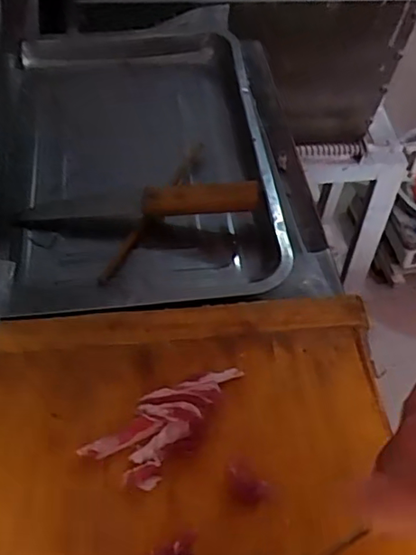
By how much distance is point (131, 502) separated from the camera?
0.371m

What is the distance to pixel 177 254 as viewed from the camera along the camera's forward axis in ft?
1.766

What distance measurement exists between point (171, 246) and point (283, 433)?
0.724 feet

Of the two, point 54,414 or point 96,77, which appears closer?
point 54,414

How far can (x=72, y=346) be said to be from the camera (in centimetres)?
43.7

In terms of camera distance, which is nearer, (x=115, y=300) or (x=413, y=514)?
(x=413, y=514)

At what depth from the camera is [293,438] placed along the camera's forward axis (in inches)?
15.57

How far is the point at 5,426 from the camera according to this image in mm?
396

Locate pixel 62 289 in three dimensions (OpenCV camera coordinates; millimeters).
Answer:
(-127, 11, 499)

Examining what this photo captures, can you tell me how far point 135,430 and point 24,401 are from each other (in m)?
0.086

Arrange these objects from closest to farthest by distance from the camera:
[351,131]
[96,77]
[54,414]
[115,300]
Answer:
[54,414], [115,300], [96,77], [351,131]

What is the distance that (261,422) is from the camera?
40.0cm

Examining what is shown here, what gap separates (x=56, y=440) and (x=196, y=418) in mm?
99

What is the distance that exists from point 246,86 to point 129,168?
0.165m

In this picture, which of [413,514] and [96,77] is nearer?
[413,514]

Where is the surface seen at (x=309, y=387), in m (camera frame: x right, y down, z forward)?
(0.074, 0.080, 0.416)

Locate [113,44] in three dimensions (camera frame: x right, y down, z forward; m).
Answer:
(-0.114, -0.280, 0.688)

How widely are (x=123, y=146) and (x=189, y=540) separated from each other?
41.1 centimetres

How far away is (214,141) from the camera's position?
618mm

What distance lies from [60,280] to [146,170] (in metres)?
0.159

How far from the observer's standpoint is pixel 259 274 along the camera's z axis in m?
0.537

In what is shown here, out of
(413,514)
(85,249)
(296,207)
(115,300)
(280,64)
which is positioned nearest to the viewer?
(413,514)

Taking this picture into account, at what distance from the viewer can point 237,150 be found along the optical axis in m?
0.615
